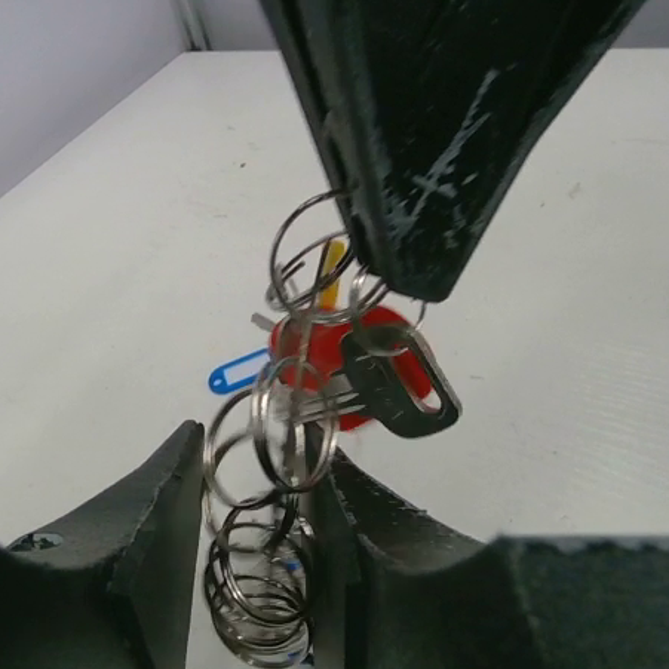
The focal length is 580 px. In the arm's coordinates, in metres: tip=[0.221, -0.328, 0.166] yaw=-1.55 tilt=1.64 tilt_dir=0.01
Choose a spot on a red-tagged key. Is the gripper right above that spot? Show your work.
Red-tagged key: pixel (327, 359)
Going straight down, the gripper lands at: (339, 629)
Offset right in the picture ≈ 0.024 m (as if seen from straight overhead; perspective puts the point's pixel left of the landing spot)
Offset up in the picture ≈ -0.007 m (as if seen from straight overhead; perspective puts the point's pixel above the landing spot)
Picture right, in the arm's axes = (cos(yaw), sin(yaw)) = (cos(-1.55), sin(-1.55)) = (0.021, -1.000)
Picture up, in the arm's axes = (-sin(yaw), cos(yaw)) = (1.000, 0.021)
Move = offset right · picture right + offset up · picture up = 0.024 · (0.021, -1.000) + (-0.007) · (1.000, 0.021) = (-0.006, -0.024) m
New position = tip + move = (0.221, -0.328) + (-0.006, -0.024) = (0.215, -0.352) m
Length of the move = √((-0.006)² + (-0.024)²) = 0.025 m
Lined up (within 0.02 m)? 0.025 ≥ 0.02, so no
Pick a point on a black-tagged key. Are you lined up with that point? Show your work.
Black-tagged key: pixel (386, 396)
Going straight down, the gripper lands at: (339, 629)
Offset right in the picture ≈ 0.034 m
Offset up in the picture ≈ -0.015 m (as if seen from straight overhead; perspective puts the point's pixel above the landing spot)
Picture right, in the arm's axes = (cos(yaw), sin(yaw)) = (cos(-1.55), sin(-1.55)) = (0.021, -1.000)
Picture up, in the arm's axes = (-sin(yaw), cos(yaw)) = (1.000, 0.021)
Move = offset right · picture right + offset up · picture up = 0.034 · (0.021, -1.000) + (-0.015) · (1.000, 0.021) = (-0.014, -0.034) m
New position = tip + move = (0.221, -0.328) + (-0.014, -0.034) = (0.207, -0.362) m
Length of the move = √((-0.014)² + (-0.034)²) = 0.037 m
Lined up (within 0.02 m)? 0.037 ≥ 0.02, so no
